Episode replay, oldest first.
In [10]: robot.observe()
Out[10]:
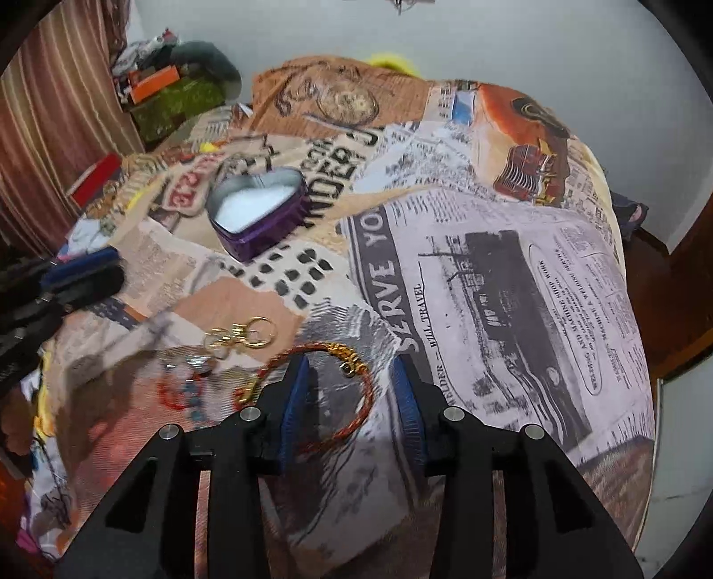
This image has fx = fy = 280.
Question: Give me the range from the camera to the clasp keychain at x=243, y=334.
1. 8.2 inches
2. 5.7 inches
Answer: 2

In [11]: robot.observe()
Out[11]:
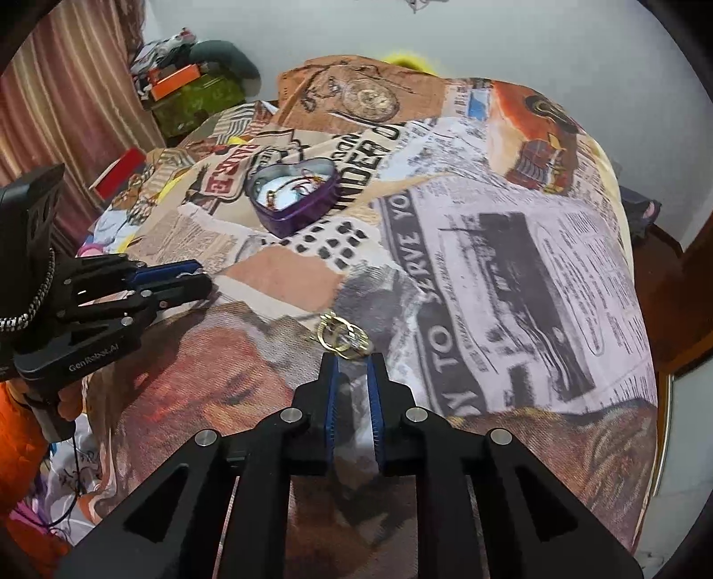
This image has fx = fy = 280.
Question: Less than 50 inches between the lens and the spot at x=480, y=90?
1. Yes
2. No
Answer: 1

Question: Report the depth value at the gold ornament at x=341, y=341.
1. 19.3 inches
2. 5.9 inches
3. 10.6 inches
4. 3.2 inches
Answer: 2

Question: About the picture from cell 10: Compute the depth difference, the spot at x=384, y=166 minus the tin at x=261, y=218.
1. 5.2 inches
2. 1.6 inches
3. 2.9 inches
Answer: 3

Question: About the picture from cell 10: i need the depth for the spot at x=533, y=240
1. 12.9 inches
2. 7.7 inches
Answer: 2

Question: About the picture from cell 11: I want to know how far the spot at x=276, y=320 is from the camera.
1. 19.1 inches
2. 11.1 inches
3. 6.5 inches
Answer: 3

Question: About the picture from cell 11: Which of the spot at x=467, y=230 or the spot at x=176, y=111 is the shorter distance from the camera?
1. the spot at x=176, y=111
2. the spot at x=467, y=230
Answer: 2

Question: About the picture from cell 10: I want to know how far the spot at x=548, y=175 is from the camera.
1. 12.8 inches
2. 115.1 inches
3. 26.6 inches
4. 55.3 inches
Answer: 1

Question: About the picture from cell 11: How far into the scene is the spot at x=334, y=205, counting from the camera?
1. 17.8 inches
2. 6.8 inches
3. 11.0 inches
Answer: 3

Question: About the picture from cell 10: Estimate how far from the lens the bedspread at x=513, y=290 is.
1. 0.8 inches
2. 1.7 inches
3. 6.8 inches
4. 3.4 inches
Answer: 3

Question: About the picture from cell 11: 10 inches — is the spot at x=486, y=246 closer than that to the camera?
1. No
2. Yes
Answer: 2

